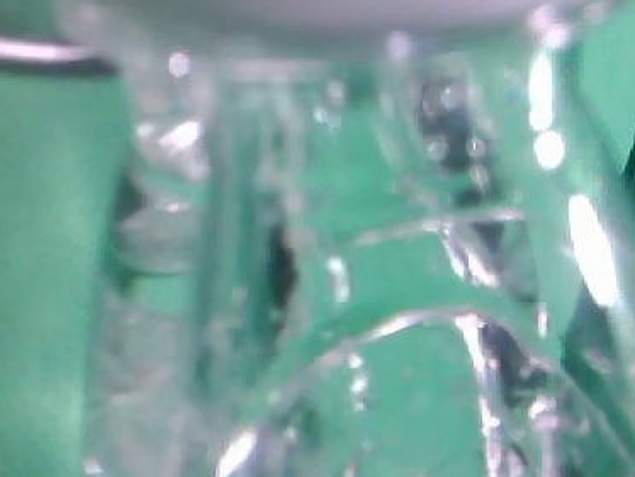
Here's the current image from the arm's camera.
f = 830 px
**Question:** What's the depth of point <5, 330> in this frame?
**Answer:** approx. 14.6 centimeters

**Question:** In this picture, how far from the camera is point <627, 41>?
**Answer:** approx. 37.8 centimeters

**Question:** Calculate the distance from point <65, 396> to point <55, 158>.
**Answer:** approx. 4.4 centimeters

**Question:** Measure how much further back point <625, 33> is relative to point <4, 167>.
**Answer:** approx. 23.6 centimeters

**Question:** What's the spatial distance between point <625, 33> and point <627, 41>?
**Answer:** approx. 0.5 centimeters

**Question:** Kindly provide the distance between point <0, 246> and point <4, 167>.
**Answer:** approx. 1.3 centimeters

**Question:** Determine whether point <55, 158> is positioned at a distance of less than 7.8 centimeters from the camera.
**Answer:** no

